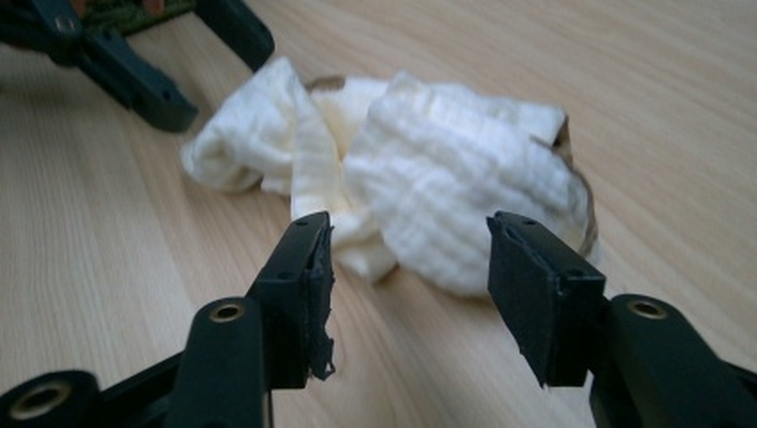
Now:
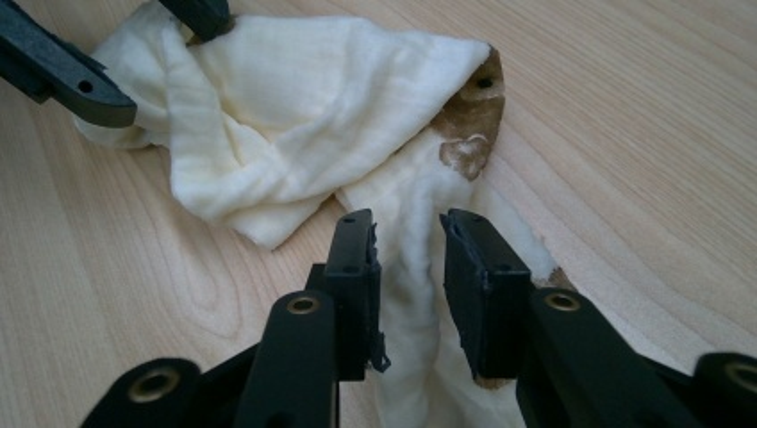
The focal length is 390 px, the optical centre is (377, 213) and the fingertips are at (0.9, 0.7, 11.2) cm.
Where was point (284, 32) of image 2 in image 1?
[393, 93]
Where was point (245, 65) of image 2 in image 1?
[359, 120]
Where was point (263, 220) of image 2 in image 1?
[370, 254]
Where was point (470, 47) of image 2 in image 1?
[552, 112]
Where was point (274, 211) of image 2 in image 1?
[381, 247]
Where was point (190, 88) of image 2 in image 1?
[315, 138]
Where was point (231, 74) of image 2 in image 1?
[344, 127]
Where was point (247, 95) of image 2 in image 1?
[360, 145]
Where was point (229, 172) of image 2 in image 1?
[341, 211]
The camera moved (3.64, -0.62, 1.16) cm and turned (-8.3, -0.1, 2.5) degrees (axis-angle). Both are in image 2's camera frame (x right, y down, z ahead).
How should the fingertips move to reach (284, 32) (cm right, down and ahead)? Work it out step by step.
Same point in image 1: (393, 93)
Lens distortion: small
Without the rotation = (393, 93) rotated by (8.3, 0.1, -2.5) degrees = (388, 27)
Parallax in x = 388 - 284 = 104 px
Pixels from centre = 388 - 377 = 11 px
Depth = (focal length * move right - pixels from centre * move ahead) / parallax = (390 * 3.64 - 11 * 1.16) / 104 = (1419.6 - 12.76) / 104 = 1406.84 / 104 = 13.5 cm
Right of the camera = (x - centre x) * depth / focal length = (284 - 377) * 13.5 / 390 = -3.2 cm
Down from the camera = (y - centre y) * depth / focal length = (32 - 213) * 13.5 / 390 = -6.3 cm
From the fingertips = (right, down, depth) - fingertips = (-3.2, -6.3, 13.5) - (0.9, 0.7, 11.2) = (-4.1, -7.0, 2.3) cm
Between the fingers? no
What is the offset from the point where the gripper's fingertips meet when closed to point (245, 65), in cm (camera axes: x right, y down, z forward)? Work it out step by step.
Same point in image 1: (359, 120)
Lens distortion: small
Without the rotation = (359, 120) rotated by (8.3, 0.1, -2.5) degrees = (353, 59)
Parallax in x = 353 - 245 = 108 px
Pixels from centre = 353 - 377 = -24 px
Depth = (focal length * move right - pixels from centre * move ahead) / parallax = (390 * 3.64 - (-24) * 1.16) / 108 = (1419.6 - (-27.84)) / 108 = 1447.44 / 108 = 13.4 cm
Right of the camera = (x - centre x) * depth / focal length = (245 - 377) * 13.4 / 390 = -4.5 cm
Down from the camera = (y - centre y) * depth / focal length = (65 - 213) * 13.4 / 390 = -5.1 cm
From the fingertips = (right, down, depth) - fingertips = (-4.5, -5.1, 13.4) - (0.9, 0.7, 11.2) = (-5.4, -5.8, 2.2) cm
Between the fingers? no
